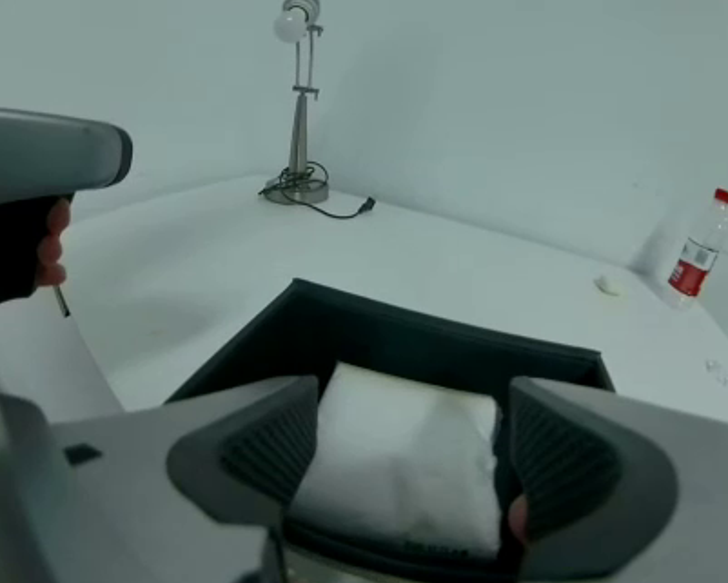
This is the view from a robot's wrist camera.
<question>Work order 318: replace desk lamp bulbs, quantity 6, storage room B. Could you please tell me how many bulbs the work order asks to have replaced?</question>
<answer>The work order asks for 6 bulbs to be replaced.</answer>
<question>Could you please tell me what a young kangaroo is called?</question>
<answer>A young kangaroo is called a joey.</answer>
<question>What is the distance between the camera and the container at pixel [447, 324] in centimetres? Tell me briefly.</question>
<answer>Depth: 16.5 cm.</answer>
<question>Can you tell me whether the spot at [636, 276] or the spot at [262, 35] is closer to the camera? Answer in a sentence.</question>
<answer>The spot at [636, 276] is in front.</answer>
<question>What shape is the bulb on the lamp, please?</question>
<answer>The bulb is round, like a small globe.</answer>
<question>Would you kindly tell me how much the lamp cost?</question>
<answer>Sorry, the photo can't show that.</answer>
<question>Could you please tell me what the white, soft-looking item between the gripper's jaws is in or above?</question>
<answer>The white item is in or just above a dark, open box on the table.</answer>
